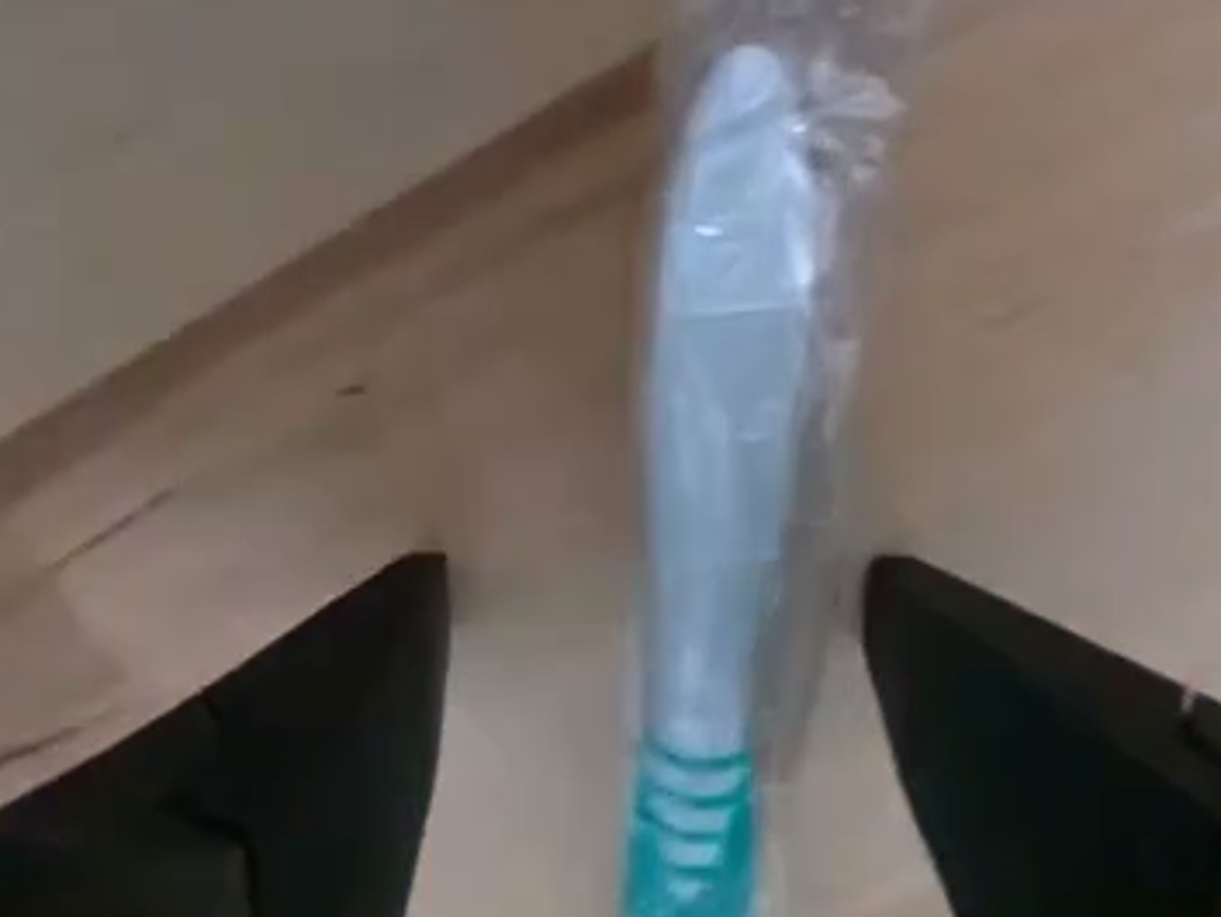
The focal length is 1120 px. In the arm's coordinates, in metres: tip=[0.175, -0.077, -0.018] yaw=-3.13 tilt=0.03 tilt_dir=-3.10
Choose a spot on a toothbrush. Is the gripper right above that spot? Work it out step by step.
Toothbrush: pixel (745, 202)
Spot straight below the gripper: (670, 614)
Gap right in the picture ≈ 0.005 m
Gap up in the picture ≈ 0.040 m
Picture right, in the arm's axes = (cos(yaw), sin(yaw)) = (cos(-3.13), sin(-3.13)) = (-1.000, -0.012)
Picture up, in the arm's axes = (-sin(yaw), cos(yaw)) = (0.012, -1.000)
Move = gap right × picture right + gap up × picture up = 0.005 × (-1.000, -0.012) + 0.040 × (0.012, -1.000) = (-0.005, -0.040) m
New position = tip + move = (0.175, -0.077) + (-0.005, -0.040) = (0.170, -0.117) m
Length of the move = √((-0.005)² + (-0.040)²) = 0.040 m
Lined up (within 0.02 m)? 0.040 ≥ 0.02, so no
